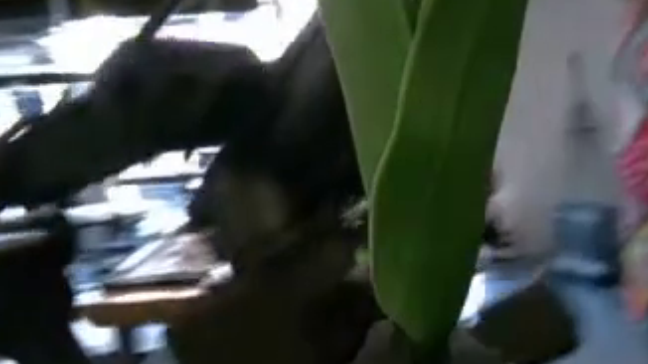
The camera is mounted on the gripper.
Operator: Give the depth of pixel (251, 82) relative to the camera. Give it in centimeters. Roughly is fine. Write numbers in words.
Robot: twenty-eight centimetres
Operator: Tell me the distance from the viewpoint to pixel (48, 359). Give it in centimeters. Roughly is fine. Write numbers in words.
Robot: forty-one centimetres
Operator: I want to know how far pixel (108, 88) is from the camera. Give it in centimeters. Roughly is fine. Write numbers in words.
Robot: thirty-three centimetres
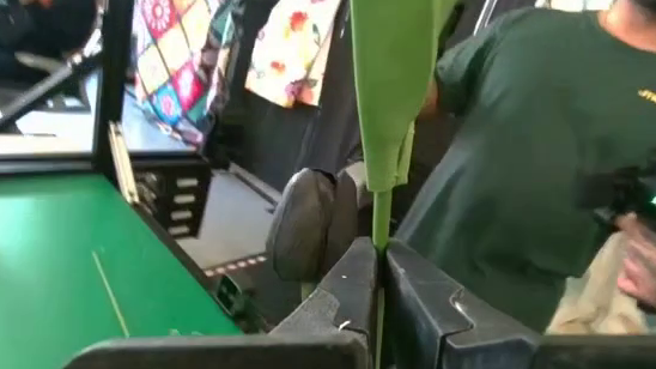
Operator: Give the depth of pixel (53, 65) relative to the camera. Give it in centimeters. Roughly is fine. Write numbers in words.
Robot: two hundred eight centimetres
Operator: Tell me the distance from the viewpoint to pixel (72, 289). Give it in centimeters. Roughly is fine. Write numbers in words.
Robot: forty-eight centimetres
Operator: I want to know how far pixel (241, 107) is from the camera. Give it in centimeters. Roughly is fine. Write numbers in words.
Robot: ninety-one centimetres
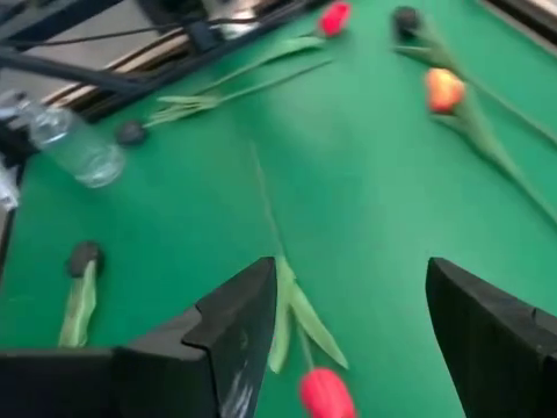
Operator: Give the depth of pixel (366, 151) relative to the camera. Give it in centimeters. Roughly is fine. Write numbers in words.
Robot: forty-one centimetres
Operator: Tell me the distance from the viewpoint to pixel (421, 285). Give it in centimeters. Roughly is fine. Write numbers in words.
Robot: thirty-one centimetres
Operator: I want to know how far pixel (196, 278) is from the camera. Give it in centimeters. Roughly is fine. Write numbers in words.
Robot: forty centimetres
